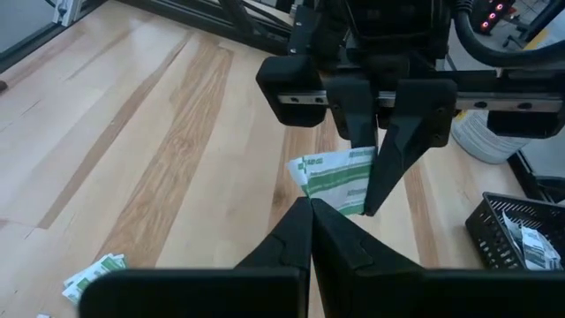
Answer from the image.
<question>If you measured from the camera, how much farther would pixel column 59, row 150 be than pixel column 352, row 40? Roughly is fine. Reply in plain English.</question>
<answer>Along the optical axis, pixel column 59, row 150 lies beyond pixel column 352, row 40 by 8 cm.</answer>
